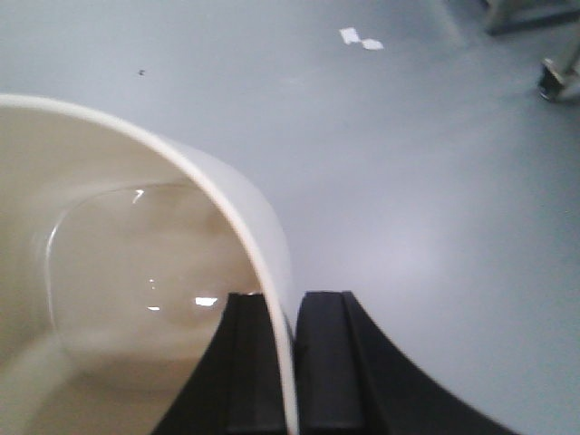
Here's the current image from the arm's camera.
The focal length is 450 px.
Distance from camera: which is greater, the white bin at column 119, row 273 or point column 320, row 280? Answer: It's point column 320, row 280.
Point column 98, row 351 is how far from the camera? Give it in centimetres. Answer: Somewhere near 22.5 centimetres.
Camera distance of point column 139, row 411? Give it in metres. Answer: The depth is 0.217 metres.
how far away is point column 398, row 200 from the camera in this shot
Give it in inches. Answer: It's 51.1 inches away.
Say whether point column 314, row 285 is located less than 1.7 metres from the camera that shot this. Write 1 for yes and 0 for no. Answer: 1
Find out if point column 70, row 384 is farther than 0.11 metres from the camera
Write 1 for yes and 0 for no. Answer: 1
